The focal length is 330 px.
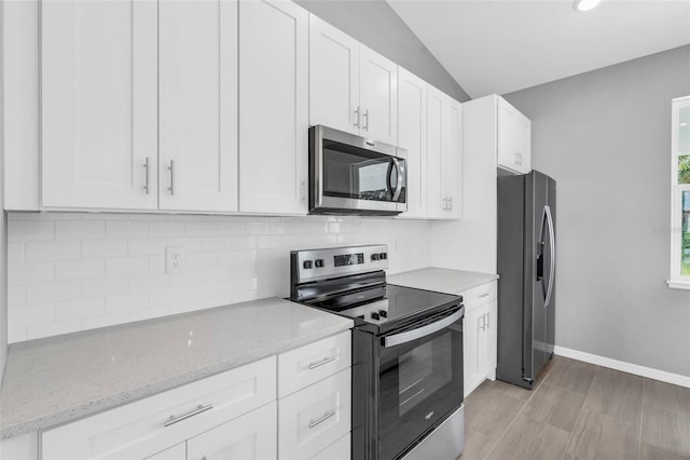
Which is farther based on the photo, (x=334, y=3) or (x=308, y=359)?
(x=334, y=3)

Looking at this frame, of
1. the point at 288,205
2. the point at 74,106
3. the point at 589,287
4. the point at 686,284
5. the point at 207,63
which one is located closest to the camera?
the point at 74,106

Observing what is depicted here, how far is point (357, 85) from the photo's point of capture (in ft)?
6.21

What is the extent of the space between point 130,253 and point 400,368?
4.19 feet

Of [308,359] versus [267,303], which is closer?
[308,359]

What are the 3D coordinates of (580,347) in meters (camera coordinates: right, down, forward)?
(2.28, 1.13, 3.19)

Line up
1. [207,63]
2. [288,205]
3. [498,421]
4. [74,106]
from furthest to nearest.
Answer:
[498,421] → [288,205] → [207,63] → [74,106]

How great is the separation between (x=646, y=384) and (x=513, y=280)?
56.0 inches

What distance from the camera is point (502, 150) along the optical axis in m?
2.87

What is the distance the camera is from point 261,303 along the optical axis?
1710 millimetres

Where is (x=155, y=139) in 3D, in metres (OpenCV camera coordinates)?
(-0.66, -0.31, 1.15)

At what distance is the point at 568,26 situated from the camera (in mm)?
2662

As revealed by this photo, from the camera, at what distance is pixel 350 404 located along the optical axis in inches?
57.2

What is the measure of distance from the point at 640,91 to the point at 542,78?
2.62 feet

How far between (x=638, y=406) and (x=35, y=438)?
11.1 ft

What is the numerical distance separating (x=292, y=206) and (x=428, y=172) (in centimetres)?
134

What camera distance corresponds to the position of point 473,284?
239cm

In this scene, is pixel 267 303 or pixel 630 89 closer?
pixel 267 303

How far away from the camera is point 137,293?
139 centimetres

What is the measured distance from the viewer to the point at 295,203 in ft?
5.23

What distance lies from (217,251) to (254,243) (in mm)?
210

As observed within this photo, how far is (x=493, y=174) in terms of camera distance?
2.77 metres

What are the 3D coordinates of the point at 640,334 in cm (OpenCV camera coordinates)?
(258, 91, 288)
